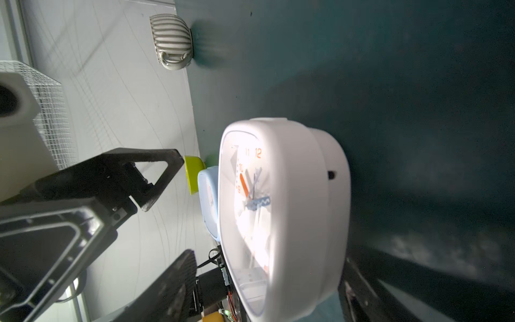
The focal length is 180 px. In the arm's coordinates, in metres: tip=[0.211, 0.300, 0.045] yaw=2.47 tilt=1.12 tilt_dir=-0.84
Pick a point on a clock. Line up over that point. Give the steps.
Clock: at (285, 175)
Where the gripper would land: (319, 238)
Offset right in the picture: about 0.015 m (measured parallel to the ground, though from here the point appears left of the landing spot)
Offset up in the picture: about 0.052 m
Picture right, in the arm's axes = (cos(yaw), sin(yaw)) = (cos(2.47), sin(2.47)) = (-0.783, 0.622)
Picture up, in the arm's axes = (-sin(yaw), cos(yaw)) = (-0.622, -0.783)
Move = offset right * picture right + offset up * picture up = 0.015 * (-0.783, 0.622) + 0.052 * (-0.622, -0.783) = (-0.044, -0.031) m
Target = tip + move = (0.211, 0.300) + (-0.044, -0.031) = (0.167, 0.269) m
Length of the move = sqrt((-0.044)^2 + (-0.031)^2) = 0.054 m
Lined up already (within 0.02 m)? 0.054 >= 0.02, so no
